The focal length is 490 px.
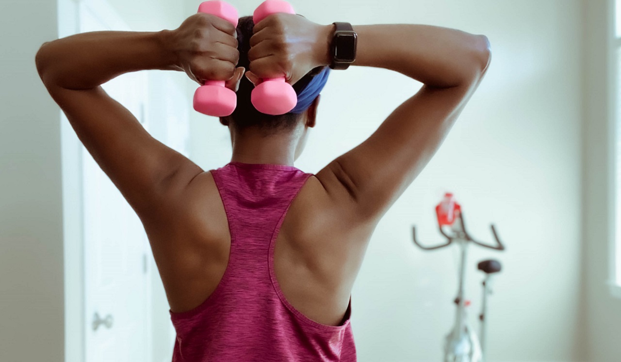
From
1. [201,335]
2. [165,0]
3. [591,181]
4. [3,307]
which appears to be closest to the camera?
[201,335]

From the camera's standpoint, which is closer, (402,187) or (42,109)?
(402,187)

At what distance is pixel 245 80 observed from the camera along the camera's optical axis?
726mm

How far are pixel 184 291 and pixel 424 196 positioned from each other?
309 centimetres

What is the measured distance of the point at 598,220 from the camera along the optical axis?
3.42 metres

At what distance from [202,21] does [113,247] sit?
1.39m

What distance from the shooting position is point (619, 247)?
3230mm

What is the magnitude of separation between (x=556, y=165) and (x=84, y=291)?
11.1 ft

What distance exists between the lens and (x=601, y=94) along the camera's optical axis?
11.1ft

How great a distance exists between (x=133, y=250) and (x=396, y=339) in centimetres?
219

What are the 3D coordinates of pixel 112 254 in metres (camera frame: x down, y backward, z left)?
(0.26, -1.75, 0.71)

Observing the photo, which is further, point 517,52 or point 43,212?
point 517,52

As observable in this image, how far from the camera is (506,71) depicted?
3654 millimetres

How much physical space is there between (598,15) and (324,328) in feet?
12.1

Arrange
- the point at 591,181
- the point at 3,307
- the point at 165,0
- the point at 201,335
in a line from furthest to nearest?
1. the point at 591,181
2. the point at 165,0
3. the point at 3,307
4. the point at 201,335

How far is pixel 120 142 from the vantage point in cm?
66

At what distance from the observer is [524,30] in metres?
3.66

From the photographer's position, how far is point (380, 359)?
11.7 feet

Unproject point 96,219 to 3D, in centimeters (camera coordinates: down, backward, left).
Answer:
(12, -152, 67)

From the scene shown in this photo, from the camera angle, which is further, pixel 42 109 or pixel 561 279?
pixel 561 279

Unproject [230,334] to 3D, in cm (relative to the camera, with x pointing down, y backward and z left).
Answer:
(20, -63, 10)

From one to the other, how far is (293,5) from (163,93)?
1.57m

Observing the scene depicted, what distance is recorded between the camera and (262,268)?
0.63 meters
